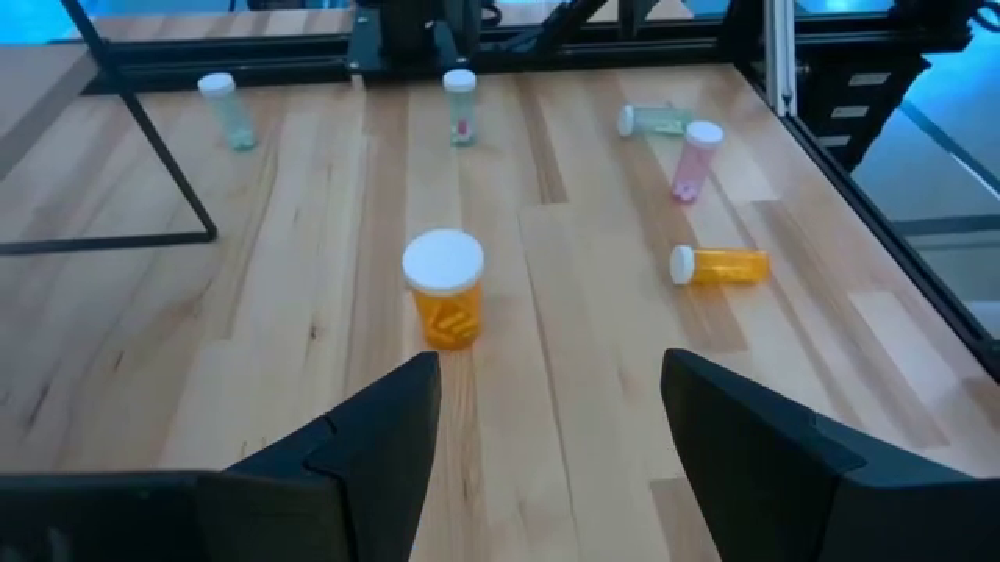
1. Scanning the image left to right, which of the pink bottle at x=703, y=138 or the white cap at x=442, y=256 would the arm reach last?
the pink bottle
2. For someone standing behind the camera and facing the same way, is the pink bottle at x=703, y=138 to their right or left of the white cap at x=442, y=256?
right
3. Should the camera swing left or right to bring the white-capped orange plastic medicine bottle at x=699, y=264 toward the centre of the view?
right
